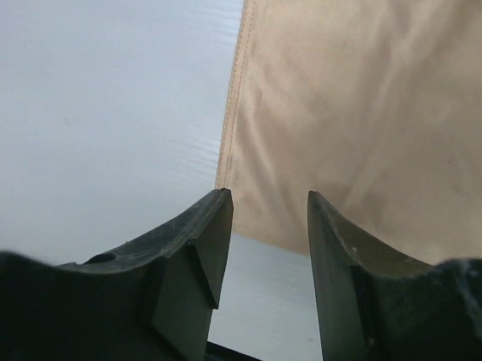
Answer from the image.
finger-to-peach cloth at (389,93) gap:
9.6 centimetres
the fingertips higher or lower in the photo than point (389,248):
higher
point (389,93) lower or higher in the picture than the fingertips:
higher
